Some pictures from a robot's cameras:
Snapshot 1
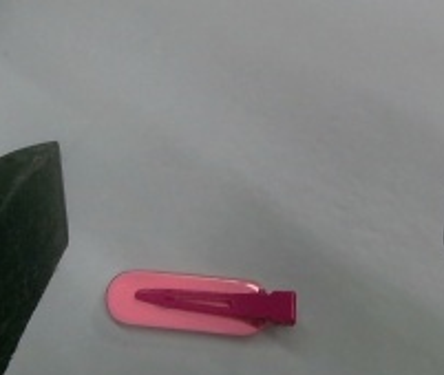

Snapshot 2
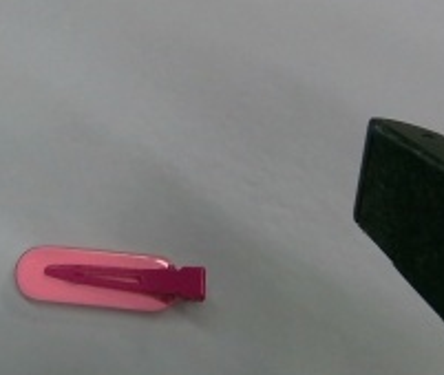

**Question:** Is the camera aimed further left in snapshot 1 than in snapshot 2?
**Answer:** Yes

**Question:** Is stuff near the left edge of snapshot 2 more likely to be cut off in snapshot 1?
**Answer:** No

